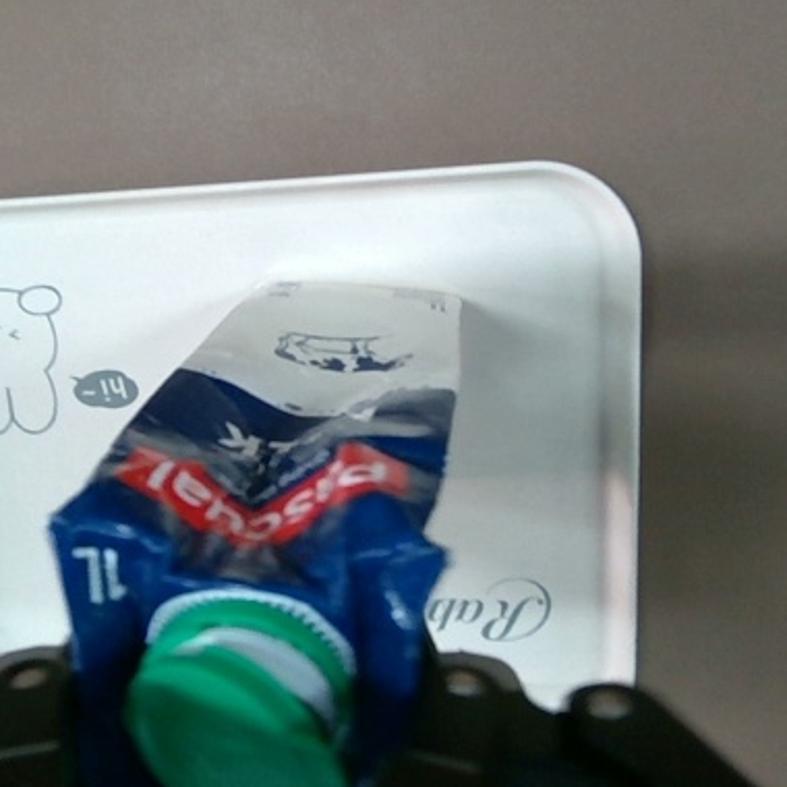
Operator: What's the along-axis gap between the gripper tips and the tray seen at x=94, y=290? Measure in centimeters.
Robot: 16.7 cm
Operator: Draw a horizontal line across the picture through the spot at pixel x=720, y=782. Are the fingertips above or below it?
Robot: above
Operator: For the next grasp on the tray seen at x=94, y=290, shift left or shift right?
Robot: left
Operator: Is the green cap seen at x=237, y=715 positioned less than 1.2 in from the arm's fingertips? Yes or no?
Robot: no
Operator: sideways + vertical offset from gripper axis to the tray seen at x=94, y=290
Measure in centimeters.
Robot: left: 7.8 cm, up: 5.4 cm
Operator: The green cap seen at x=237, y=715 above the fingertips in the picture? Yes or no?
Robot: no
